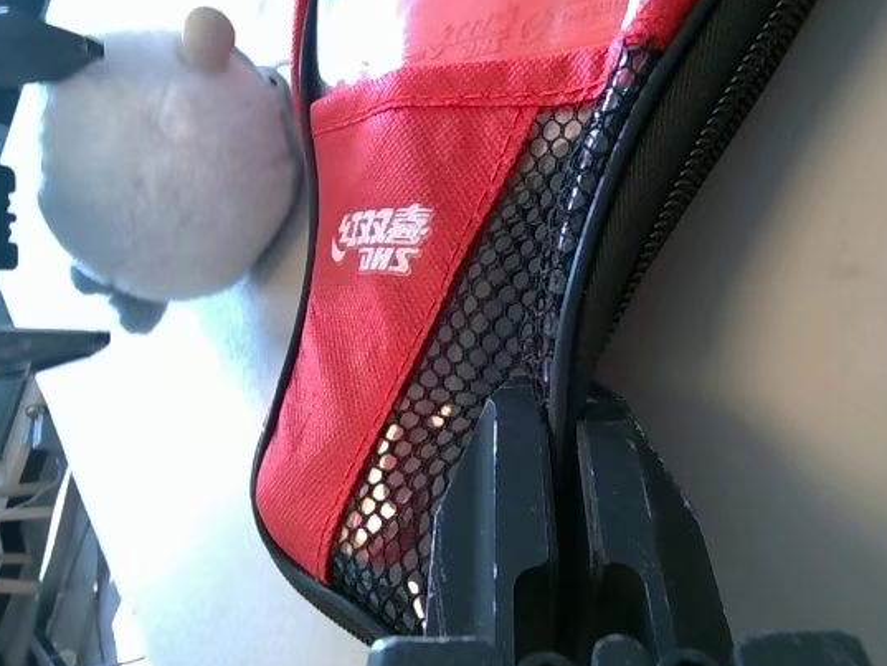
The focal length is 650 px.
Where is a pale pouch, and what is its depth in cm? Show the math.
Pixel: (161, 149)
Edges: (63, 247), (268, 77)
Span in pixels = √((268 − 63)² + (247 − 77)²) = 266 px
Physical span ≈ 8.5 cm
Depth = focal length × physical span / span in pixels = 650 × 8.5 / 266 = 20.8 cm
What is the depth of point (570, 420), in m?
0.108
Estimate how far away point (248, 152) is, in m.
0.205
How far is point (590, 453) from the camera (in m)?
0.100
